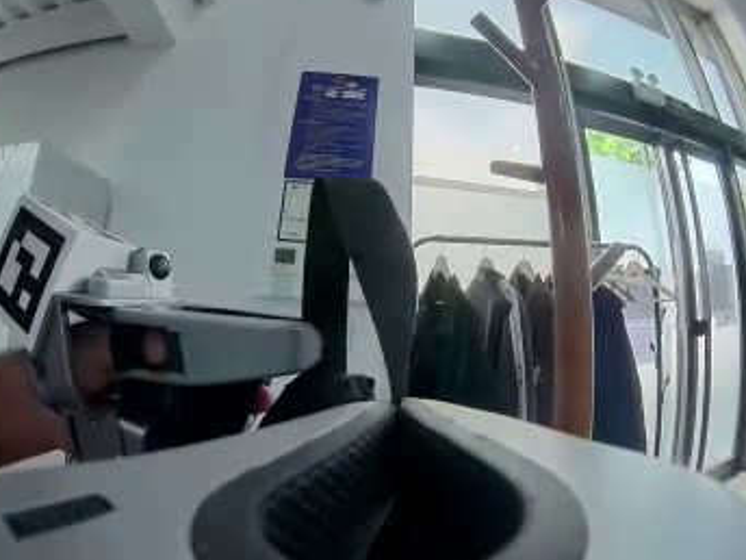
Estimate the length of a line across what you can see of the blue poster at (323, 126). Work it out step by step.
Real size: about 29.0 cm
Edges: (293, 124), (373, 131)
Apparent size = sqrt((373 - 293)^2 + (131 - 124)^2) = 80 px
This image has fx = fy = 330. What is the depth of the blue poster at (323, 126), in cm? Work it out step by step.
Depth = focal length * real size / apparent size = 330 * 29.0 / 80 = 119.6 cm
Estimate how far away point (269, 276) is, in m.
0.995
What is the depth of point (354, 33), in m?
1.222
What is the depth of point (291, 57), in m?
1.162
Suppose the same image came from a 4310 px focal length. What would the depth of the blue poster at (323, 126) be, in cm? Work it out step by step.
Depth = focal length * real size / apparent size = 4310 * 29.0 / 80 = 1562.4 cm
